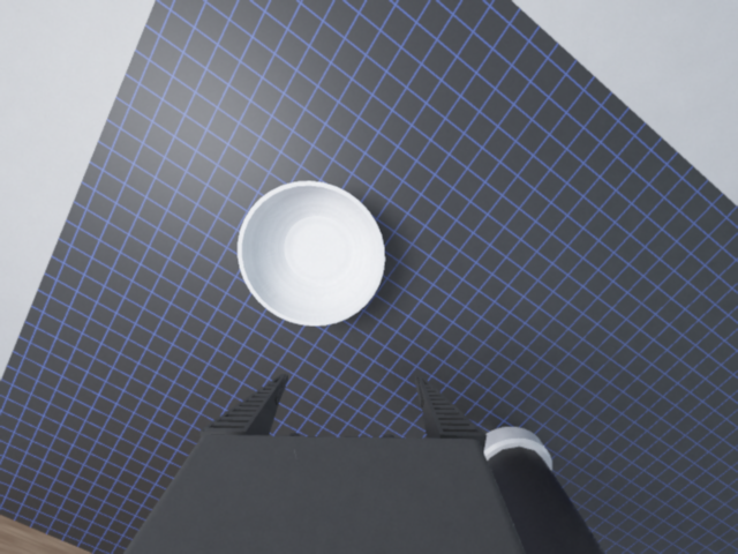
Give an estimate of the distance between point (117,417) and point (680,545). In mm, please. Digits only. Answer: 747
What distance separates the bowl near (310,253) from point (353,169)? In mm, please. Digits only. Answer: 89
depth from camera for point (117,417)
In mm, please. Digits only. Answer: 344
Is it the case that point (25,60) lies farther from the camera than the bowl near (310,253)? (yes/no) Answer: Yes.
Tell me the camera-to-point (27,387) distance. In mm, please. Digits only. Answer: 333
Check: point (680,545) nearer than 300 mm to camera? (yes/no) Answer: No.
